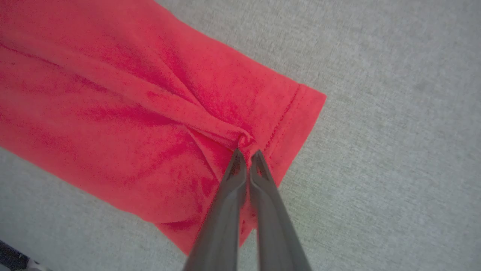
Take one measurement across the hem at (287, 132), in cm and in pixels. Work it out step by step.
Real size ~ 2.0 cm
Opposite edges: (276, 126), (304, 142)
Size in pixels = sqrt((304 - 276)**2 + (142 - 126)**2) = 32 px
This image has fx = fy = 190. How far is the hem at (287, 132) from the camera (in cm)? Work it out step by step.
Depth = focal length * real size / size in pixels = 190 * 2.0 / 32 = 11.9 cm
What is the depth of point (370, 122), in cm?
12.4
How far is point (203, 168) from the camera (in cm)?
11.9
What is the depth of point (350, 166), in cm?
12.2
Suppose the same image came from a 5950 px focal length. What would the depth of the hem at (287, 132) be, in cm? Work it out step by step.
Depth = focal length * real size / size in pixels = 5950 * 2.0 / 32 = 371.9 cm
